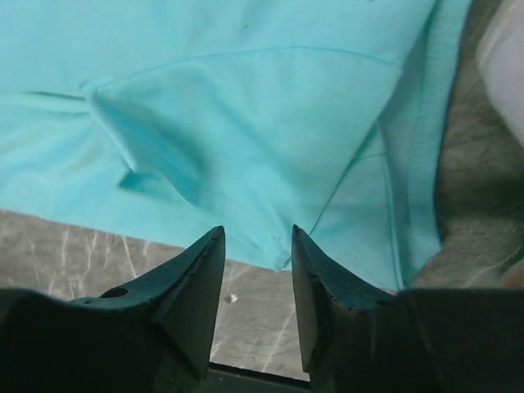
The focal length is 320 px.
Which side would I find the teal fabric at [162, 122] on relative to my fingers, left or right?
left
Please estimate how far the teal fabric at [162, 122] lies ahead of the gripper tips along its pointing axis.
8.5 cm
